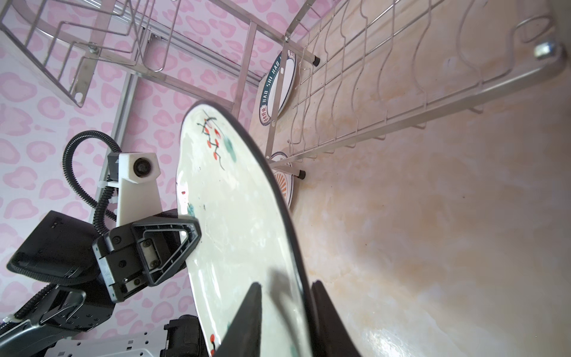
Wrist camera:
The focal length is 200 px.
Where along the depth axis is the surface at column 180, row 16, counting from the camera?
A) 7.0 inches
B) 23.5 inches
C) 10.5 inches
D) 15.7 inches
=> B
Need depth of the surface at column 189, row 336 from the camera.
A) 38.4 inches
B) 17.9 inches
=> B
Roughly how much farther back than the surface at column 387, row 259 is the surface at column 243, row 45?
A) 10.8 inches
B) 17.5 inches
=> B
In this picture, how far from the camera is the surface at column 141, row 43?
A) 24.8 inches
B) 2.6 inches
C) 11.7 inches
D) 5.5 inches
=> A
